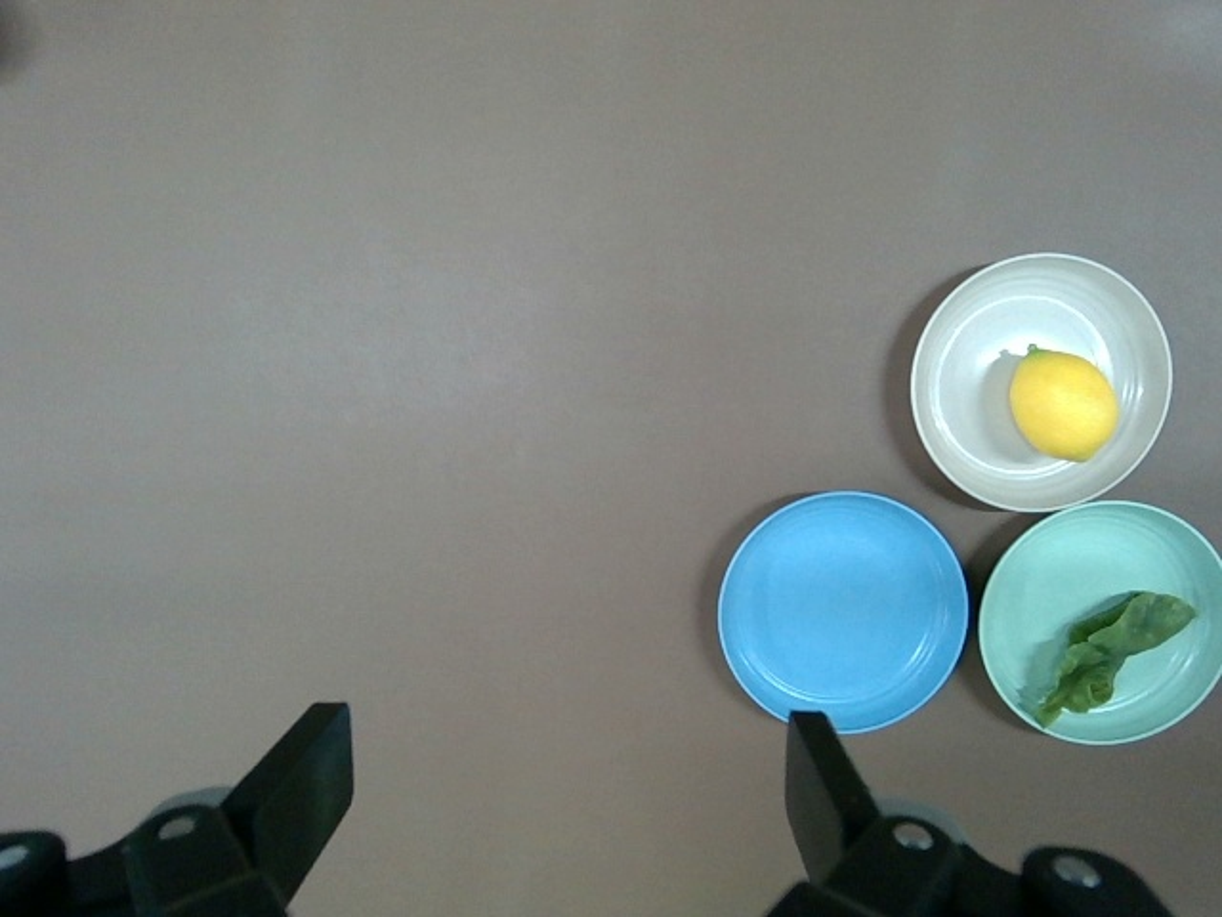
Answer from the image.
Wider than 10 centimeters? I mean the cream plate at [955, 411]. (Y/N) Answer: Y
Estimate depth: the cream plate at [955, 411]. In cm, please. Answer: 58.4 centimeters
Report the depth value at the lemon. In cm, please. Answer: 52.9 centimeters
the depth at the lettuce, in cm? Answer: 58.3 centimeters
